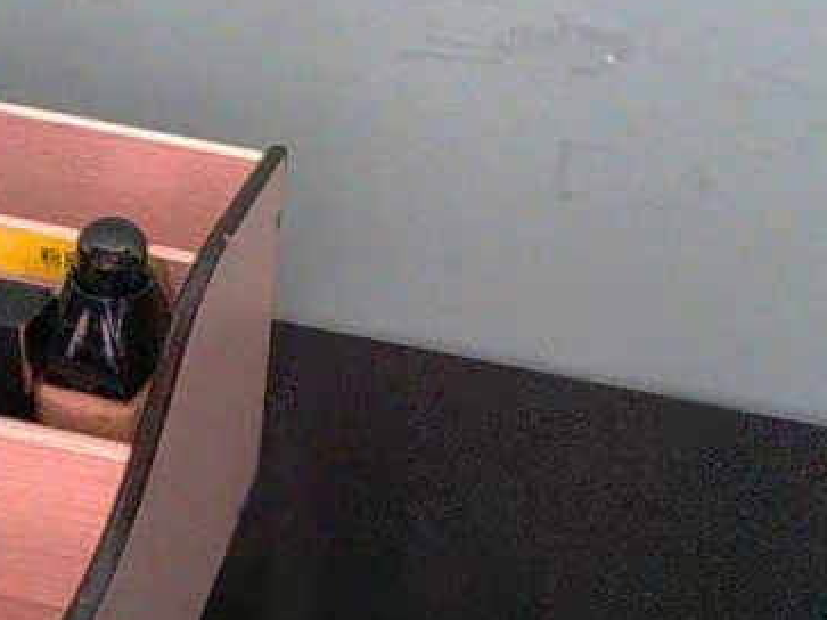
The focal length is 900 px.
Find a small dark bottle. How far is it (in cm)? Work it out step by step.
Position in the image: (110, 327)
Opposite edges: (93, 392), (134, 227)
Size in the image = √((134 − 93)² + (392 − 227)²) = 170 px
Physical size ≈ 4.2 cm
Depth = focal length × physical size / size in the image = 900 × 4.2 / 170 = 22.2 cm
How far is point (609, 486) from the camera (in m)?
0.39
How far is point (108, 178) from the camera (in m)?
0.29
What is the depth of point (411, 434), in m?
0.40
